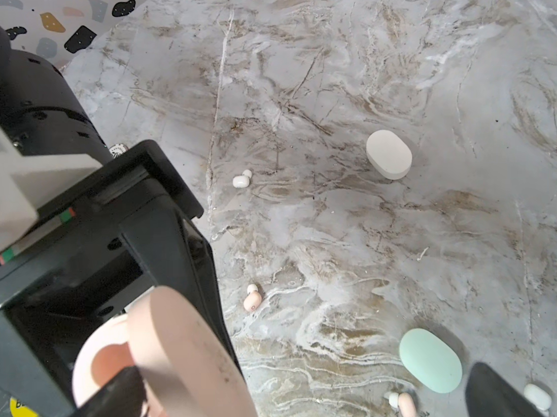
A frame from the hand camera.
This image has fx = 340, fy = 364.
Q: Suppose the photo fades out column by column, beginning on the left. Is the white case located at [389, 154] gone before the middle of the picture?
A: No
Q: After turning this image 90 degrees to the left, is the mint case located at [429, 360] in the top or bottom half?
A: Top
